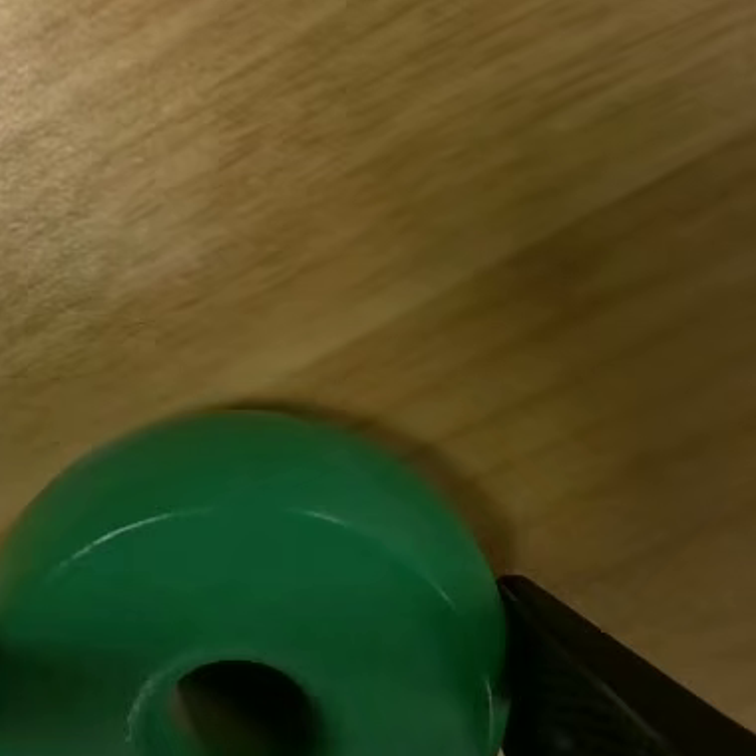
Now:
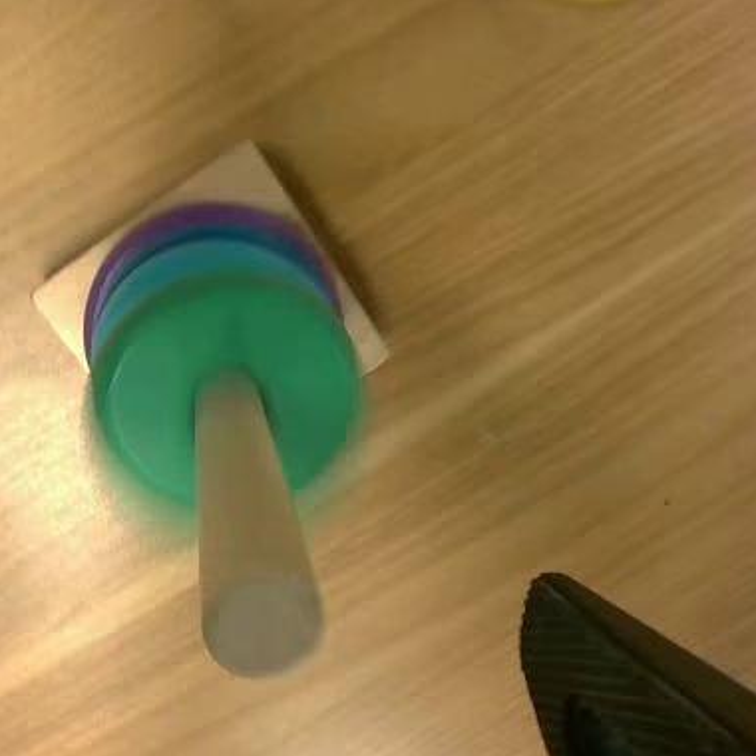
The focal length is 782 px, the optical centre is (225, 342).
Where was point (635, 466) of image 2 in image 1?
out of view
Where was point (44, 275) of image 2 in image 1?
out of view
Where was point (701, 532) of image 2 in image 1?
out of view
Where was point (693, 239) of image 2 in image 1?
out of view
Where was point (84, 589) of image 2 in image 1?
out of view
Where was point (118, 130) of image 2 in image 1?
out of view
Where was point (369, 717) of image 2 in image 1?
out of view
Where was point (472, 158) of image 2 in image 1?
out of view
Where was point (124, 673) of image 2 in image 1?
out of view
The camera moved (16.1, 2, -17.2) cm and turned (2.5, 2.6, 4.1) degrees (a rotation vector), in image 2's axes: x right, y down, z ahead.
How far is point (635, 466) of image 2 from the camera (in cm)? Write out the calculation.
Same point in image 1: out of view, so can't triangulate
Estimated depth ≈ 28.7 cm
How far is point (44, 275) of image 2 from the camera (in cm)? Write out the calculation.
Same point in image 1: out of view, so can't triangulate
Estimated depth ≈ 26.1 cm
